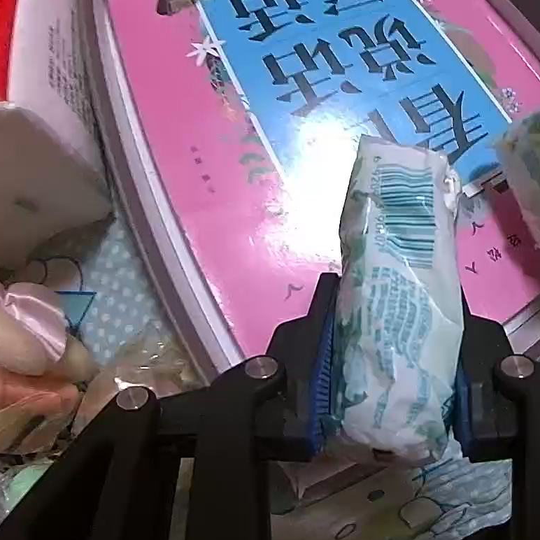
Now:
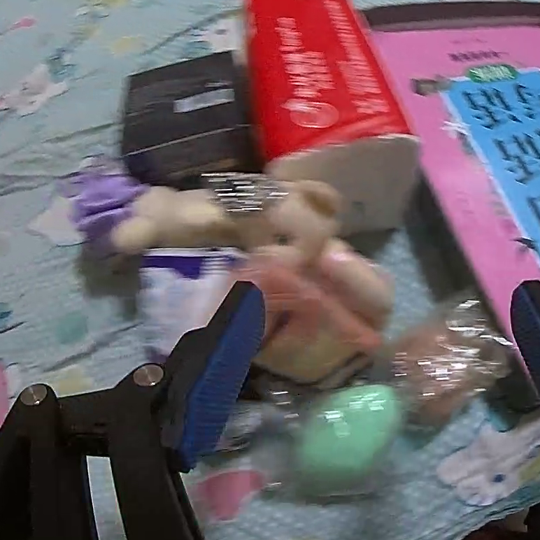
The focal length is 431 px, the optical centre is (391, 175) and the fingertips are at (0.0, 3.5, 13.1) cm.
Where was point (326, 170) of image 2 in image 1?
out of view
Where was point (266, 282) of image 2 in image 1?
out of view
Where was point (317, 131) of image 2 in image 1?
out of view
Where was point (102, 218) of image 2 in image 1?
out of view
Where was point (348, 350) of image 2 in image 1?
[11, 418]
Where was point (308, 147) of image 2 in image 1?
out of view
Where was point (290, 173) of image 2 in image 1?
out of view
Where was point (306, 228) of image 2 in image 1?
out of view
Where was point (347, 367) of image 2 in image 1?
[32, 435]
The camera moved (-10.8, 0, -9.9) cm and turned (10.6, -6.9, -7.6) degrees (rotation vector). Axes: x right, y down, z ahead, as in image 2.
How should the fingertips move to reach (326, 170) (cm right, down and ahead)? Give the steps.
Match in image 1: out of view, so can't triangulate
Estimated depth: about 19.2 cm
Right of the camera = (x - centre x) * depth / focal length = (326 - 391) * 19.2 / 431 = -2.9 cm
Down from the camera = (y - centre y) * depth / focal length = (170 - 175) * 19.2 / 431 = -0.2 cm
From the fingertips = (right, down, depth) - fingertips = (-2.9, -0.2, 19.2) - (0.0, 3.5, 13.1) = (-2.9, -3.7, 6.1) cm
Is that point where the fingertips would close? no
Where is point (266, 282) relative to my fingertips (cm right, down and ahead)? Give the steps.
Match in image 1: out of view, so can't triangulate
Estimated depth: about 14.4 cm
Right of the camera: about -4.4 cm
Down from the camera: about 3.8 cm
From the fingertips = (right, down, depth) - fingertips = (-4.4, 3.8, 14.4) - (0.0, 3.5, 13.1) = (-4.4, 0.3, 1.3) cm
Is that point where the fingertips would close? maybe
